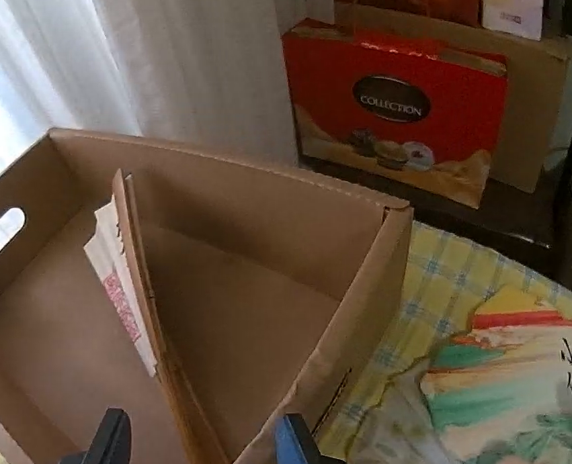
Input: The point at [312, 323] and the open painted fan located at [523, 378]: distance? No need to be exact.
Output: Approximately 17 centimeters.
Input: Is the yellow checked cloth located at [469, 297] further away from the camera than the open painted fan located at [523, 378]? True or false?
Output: True.
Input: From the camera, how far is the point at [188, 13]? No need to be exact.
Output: Approximately 33 centimeters.
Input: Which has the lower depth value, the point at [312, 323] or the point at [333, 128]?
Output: The point at [312, 323].
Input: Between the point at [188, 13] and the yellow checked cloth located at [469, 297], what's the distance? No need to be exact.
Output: Approximately 34 centimeters.
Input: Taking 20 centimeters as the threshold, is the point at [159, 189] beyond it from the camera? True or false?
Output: True.
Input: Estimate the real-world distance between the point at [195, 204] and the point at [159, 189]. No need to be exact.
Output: Approximately 4 centimeters.
